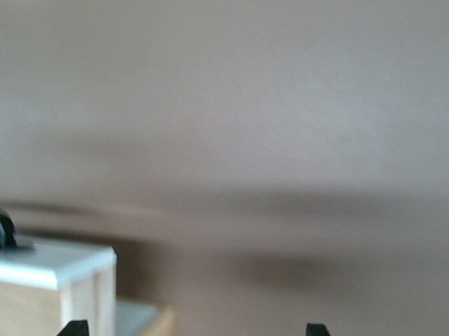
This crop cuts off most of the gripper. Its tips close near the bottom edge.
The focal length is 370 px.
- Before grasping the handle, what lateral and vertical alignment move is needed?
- It needs 18.4 cm to the left and 1.6 cm up.
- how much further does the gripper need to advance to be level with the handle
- 16.6 cm more.
